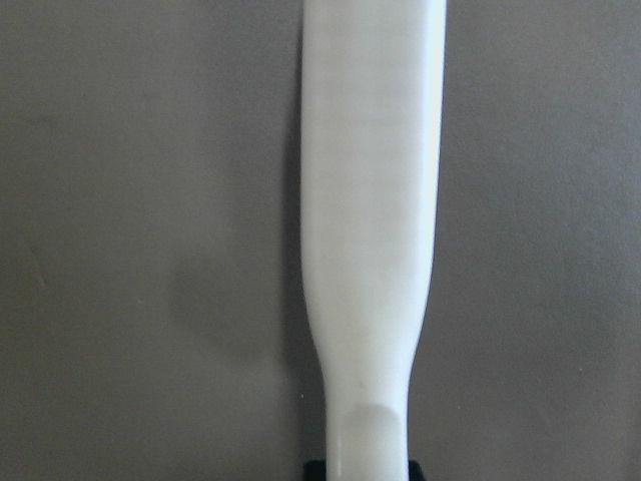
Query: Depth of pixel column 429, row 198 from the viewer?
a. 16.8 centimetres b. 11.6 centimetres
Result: a
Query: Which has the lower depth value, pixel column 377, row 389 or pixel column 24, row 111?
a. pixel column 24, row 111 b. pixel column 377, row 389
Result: b
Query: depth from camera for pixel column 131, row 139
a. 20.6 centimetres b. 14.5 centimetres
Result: a
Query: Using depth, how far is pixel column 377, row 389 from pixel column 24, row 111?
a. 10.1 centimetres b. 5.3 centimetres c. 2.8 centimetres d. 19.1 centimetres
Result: d
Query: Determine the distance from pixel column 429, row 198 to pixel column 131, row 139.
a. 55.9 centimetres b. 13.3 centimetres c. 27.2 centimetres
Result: b
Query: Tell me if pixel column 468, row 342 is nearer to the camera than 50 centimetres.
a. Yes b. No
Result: a
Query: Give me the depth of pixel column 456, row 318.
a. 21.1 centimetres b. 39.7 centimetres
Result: a
